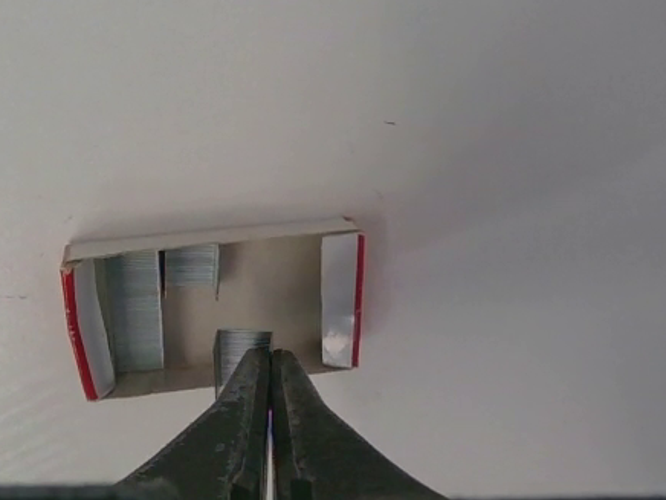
Q: Can you estimate how far the surface at (543, 384) is from the surface at (463, 92) (cm)?
A: 9.2
Q: Can you estimate how far the surface at (576, 109) is from the surface at (575, 372) (cm)?
A: 7.9
Q: Can you estimate how far the surface at (429, 106) is from the surface at (306, 80) (cm)?
A: 3.0
Q: The surface at (576, 109) — depth (cm)?
A: 16.3
